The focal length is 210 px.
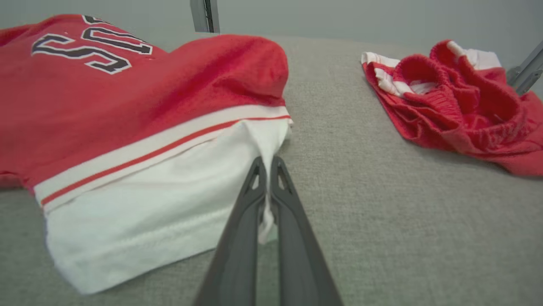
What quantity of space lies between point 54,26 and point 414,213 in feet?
1.048

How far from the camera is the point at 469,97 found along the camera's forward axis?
0.157m

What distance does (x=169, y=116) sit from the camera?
0.421ft

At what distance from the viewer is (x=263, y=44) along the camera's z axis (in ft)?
0.462

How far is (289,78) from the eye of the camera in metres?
0.214

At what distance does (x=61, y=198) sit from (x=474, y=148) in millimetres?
249

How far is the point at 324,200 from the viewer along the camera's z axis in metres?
0.124

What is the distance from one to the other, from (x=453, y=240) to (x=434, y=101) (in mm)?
103

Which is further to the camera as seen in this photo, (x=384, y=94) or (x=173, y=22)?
(x=173, y=22)

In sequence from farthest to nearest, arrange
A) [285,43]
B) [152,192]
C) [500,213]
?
[285,43]
[500,213]
[152,192]

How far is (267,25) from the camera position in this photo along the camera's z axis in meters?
0.583

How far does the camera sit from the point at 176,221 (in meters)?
0.100

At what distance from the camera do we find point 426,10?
55.6 cm

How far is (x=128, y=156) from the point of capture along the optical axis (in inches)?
4.55

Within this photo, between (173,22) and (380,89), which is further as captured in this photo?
(173,22)

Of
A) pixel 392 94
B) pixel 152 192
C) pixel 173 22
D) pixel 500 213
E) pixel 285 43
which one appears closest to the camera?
pixel 152 192

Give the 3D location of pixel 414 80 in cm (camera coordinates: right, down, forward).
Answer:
(14.6, -7.0, 20.7)

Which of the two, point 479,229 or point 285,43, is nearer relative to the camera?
point 479,229

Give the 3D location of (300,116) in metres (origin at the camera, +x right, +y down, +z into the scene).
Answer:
(0.025, -0.028, 0.172)

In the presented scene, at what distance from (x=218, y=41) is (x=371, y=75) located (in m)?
0.161

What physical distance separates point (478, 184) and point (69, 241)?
244 mm

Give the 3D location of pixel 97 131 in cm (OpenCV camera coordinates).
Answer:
(-9.7, -1.1, 11.5)

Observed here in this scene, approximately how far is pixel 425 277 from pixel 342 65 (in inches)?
8.67
